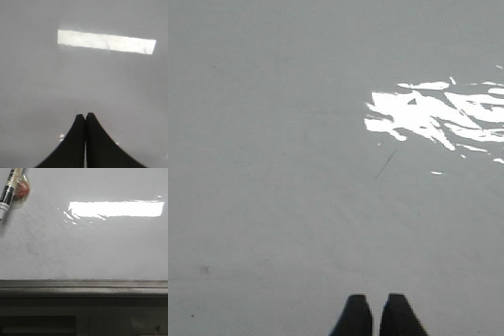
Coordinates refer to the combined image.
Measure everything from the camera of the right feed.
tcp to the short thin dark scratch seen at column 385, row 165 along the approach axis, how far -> 4.3 in.
